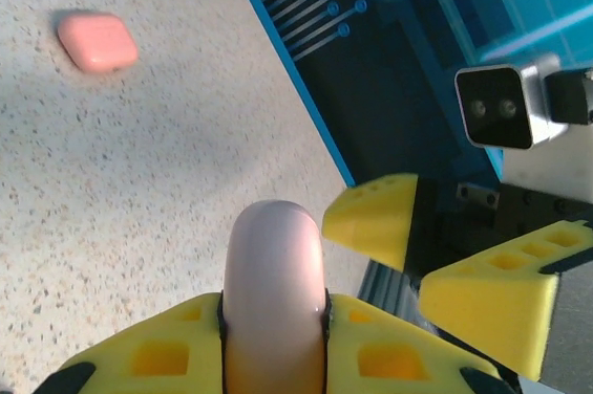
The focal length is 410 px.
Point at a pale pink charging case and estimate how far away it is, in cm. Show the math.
Position in the image: (272, 298)
Edge pixels: (221, 310), (327, 310)
Apparent size = 327 - 221 = 106 px
True size: about 2.0 cm
Distance = focal length * true size / apparent size = 410 * 2.0 / 106 = 7.7 cm
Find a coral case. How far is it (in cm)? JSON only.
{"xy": [97, 39], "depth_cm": 29.2}
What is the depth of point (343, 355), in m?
0.064
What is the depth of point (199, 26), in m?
0.461
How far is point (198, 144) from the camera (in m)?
0.379
